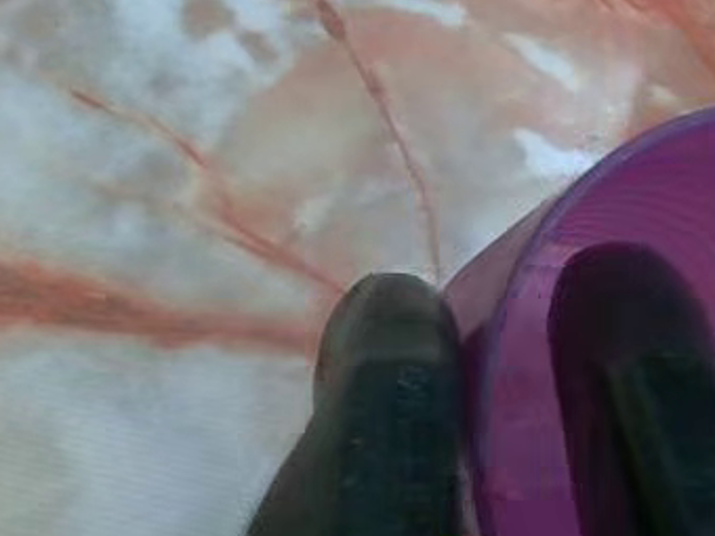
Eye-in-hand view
What is the Euclidean distance between the spot at <55, 282> and the spot at <93, 13> in cm? Roughly is fine. Answer in a sentence.
It's about 7cm.
Depth of the spot at <177, 97> from the viewer in cm? Roughly is fine. Answer in a sentence.
I'd estimate 20cm.
Does the spot at <55, 282> appear closer to the camera than the spot at <697, 249> in this picture? Answer yes or no.
No
Estimate the extra distance from the camera to the spot at <93, 13> compared with the spot at <646, 387>. Measure in cm. Roughly is fine. Tell me briefly.
14cm farther.
Where along the depth axis is the spot at <55, 190>, counting from the camera in cm? Roughly is fine. Answer in a sentence.
Its depth is about 19cm.
